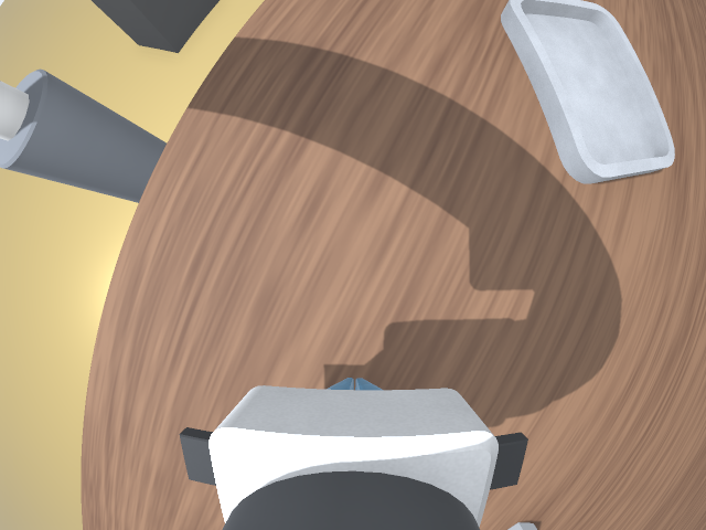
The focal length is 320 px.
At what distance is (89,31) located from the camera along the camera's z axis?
88.1 cm

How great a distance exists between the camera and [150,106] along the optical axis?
0.870 meters

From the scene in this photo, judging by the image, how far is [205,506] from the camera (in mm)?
156

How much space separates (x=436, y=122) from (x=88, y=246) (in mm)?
1232

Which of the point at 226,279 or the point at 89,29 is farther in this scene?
the point at 89,29

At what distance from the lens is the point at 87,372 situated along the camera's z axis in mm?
888

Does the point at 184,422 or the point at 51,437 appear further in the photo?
the point at 51,437

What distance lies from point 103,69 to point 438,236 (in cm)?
153.6

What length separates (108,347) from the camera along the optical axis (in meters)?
0.157

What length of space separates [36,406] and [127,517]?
161.4 centimetres

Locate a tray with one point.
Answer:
[590, 87]

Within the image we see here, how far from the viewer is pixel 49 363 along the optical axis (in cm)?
89.6

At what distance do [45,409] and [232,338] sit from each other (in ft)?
5.557

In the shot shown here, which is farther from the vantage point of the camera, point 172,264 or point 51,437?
point 51,437

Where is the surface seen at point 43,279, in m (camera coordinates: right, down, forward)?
(-1.282, 0.062, 0.892)

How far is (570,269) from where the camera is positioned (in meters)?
0.149

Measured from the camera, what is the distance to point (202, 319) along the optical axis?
0.155 metres

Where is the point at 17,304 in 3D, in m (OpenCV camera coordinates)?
(-1.567, 0.183, 0.902)
